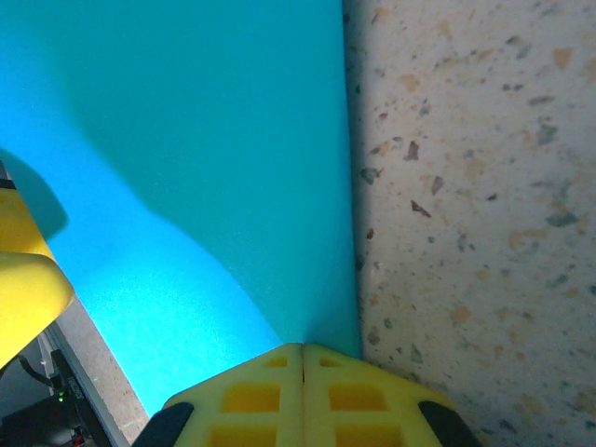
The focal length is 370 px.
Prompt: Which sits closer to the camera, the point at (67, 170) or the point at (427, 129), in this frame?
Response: The nearer one is the point at (427, 129).

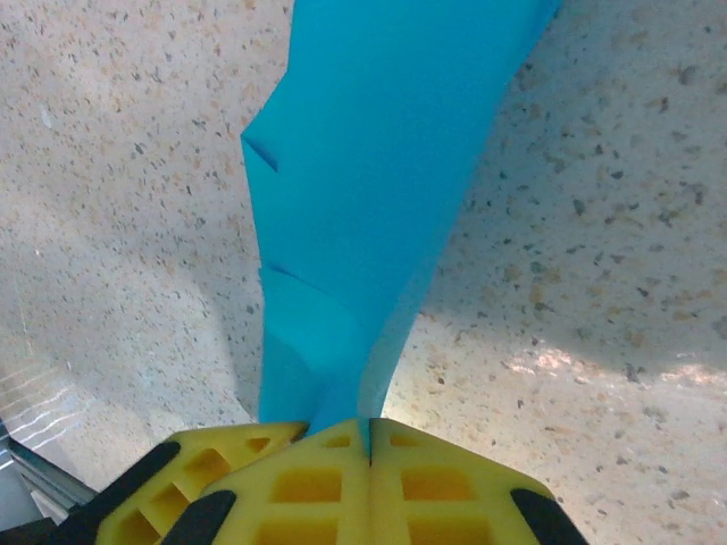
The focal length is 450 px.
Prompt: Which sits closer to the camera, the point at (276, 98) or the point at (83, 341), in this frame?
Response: The nearer one is the point at (276, 98).

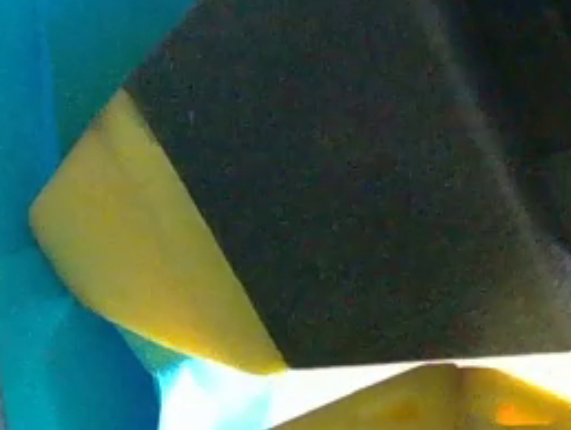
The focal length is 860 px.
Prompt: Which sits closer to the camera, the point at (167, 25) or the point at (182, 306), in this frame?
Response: The nearer one is the point at (182, 306).

